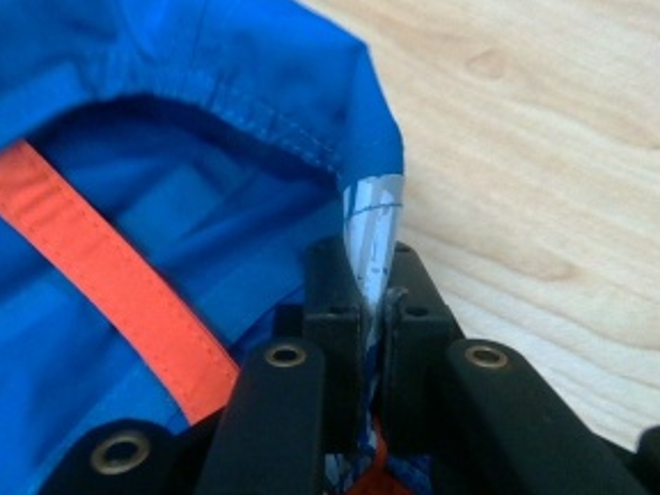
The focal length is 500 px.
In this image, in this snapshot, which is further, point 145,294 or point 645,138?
point 645,138

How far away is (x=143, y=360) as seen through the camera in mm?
89

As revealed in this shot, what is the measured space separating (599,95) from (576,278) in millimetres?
70

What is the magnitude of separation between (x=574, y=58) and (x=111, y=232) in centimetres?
15.9

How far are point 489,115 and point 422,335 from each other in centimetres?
10.2

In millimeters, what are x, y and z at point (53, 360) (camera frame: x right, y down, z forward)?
(-50, 20, 86)

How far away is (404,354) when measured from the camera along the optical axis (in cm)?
7.6

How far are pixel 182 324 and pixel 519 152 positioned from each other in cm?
11.1

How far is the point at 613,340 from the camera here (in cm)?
12.6

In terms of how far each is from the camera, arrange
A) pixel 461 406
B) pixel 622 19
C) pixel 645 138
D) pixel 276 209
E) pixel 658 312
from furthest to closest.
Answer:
pixel 622 19 → pixel 645 138 → pixel 658 312 → pixel 276 209 → pixel 461 406

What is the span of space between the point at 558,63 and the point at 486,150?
5.0 centimetres

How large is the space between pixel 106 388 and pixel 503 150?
0.12 m

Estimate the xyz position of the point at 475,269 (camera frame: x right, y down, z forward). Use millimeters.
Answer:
(37, 6, 130)

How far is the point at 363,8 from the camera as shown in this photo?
0.17 metres

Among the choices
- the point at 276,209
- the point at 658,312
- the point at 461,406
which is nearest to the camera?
the point at 461,406

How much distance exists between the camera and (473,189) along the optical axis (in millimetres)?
142

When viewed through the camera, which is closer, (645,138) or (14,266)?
(14,266)

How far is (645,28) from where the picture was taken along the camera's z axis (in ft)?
0.61

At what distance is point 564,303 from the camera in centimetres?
12.9

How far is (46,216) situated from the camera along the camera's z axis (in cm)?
9.6

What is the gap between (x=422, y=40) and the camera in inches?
6.56

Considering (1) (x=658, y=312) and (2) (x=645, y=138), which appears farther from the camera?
(2) (x=645, y=138)

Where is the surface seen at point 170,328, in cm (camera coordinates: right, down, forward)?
(-2.9, 1.5, 8.9)
